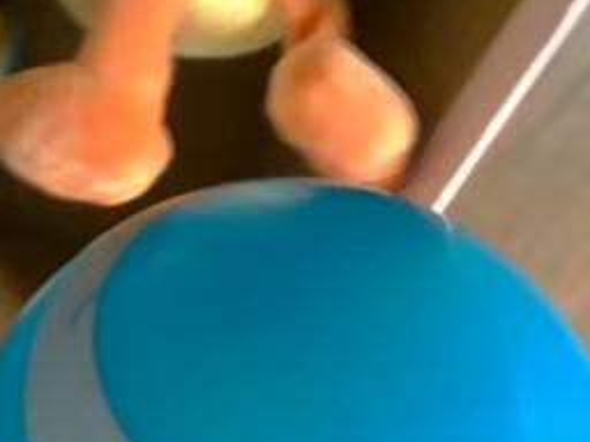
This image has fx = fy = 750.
Q: How far does the camera sit from pixel [485, 183] (mm)? Roughly is fine.
A: 246 millimetres
Q: What's the depth of pixel [522, 65] in this frame (mm)? Roughly is fine.
A: 122 millimetres
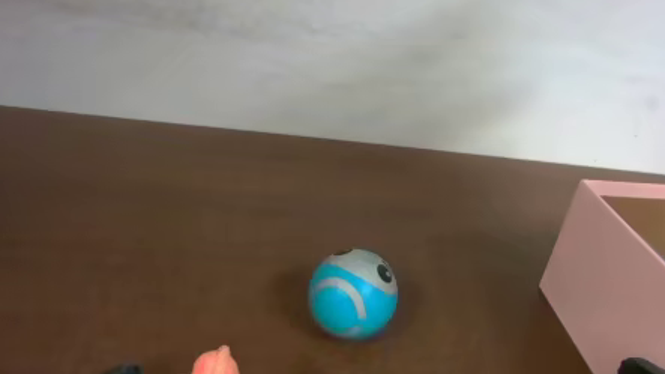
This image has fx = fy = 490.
Q: How far does the camera sit from pixel [488, 244] (mm)? Roughly is fine.
A: 442 millimetres
Q: What's the depth of pixel [626, 168] in this frame (mm)? Roughly is fine.
A: 631 millimetres
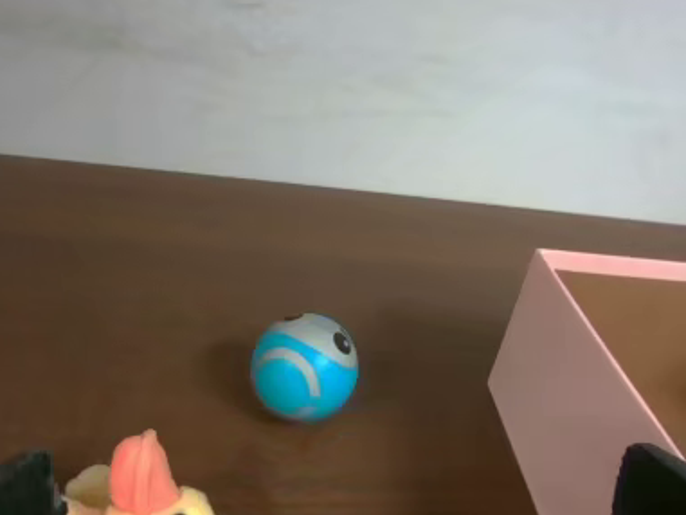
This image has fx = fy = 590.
Q: How far does the camera sit from pixel [179, 380] (mm)? Roughly is fine.
A: 342 millimetres
Q: What's the depth of pixel [537, 153] in this frame (mm)? Roughly is fine.
A: 631 millimetres
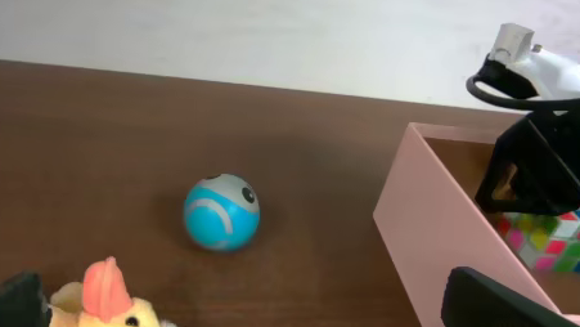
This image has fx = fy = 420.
Q: How far does the camera sit from pixel [40, 305] (mm)? Roughly is fine.
A: 89 millimetres
Q: What's the depth of pixel [152, 210] in this frame (mm)? Roughly is fine.
A: 351 millimetres
